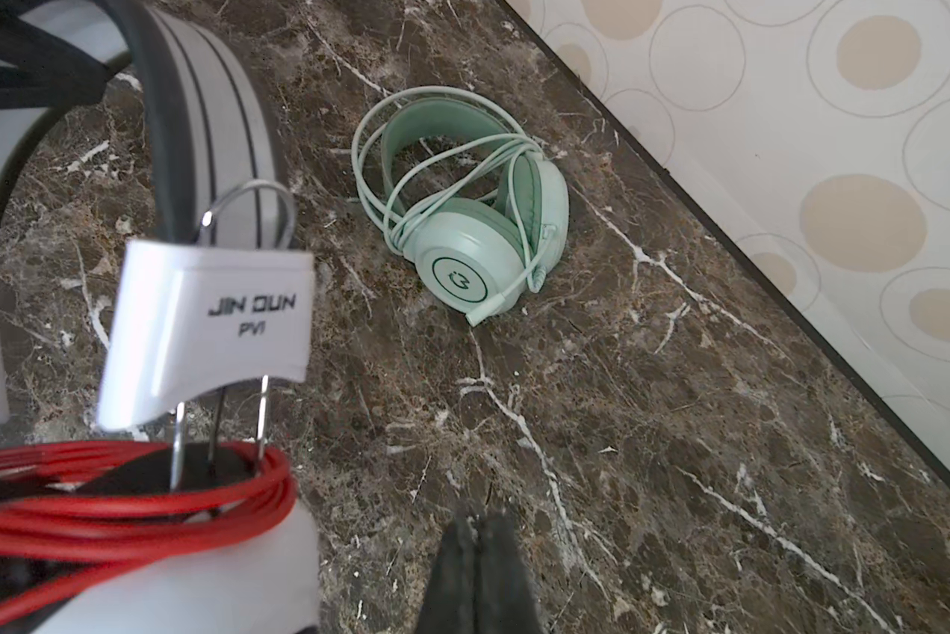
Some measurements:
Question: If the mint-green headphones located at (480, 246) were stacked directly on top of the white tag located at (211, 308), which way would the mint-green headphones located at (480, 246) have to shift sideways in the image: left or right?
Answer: Left

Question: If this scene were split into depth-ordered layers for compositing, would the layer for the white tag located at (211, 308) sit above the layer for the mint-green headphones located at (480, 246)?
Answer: Yes

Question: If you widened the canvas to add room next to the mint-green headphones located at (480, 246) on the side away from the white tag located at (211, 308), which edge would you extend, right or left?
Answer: Right

